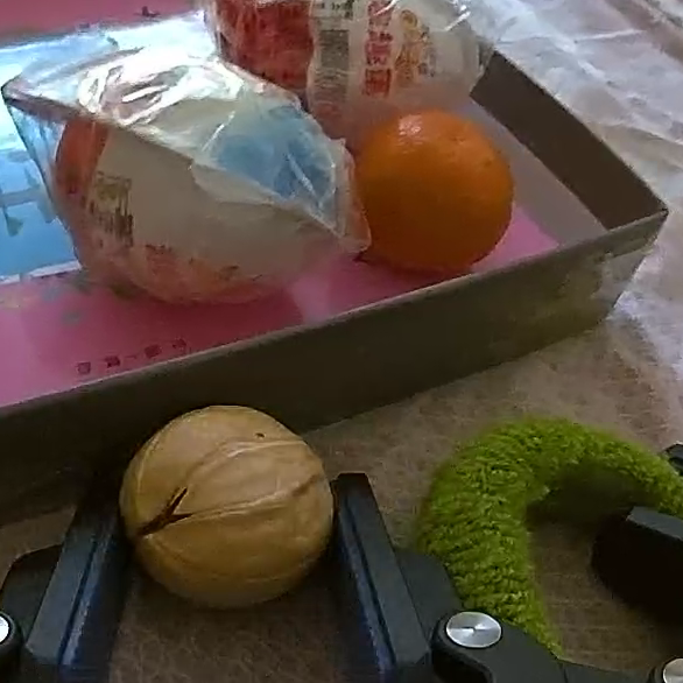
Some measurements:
**Which side of centre would the yellowish fruit @ <224, 505> appear on in a copy of this photo wrongly mirrored left-to-right once, left or right?**
right

**To slide the yellowish fruit @ <224, 505> toward the centre of the photo, which side of it should I push, left or right?**
left

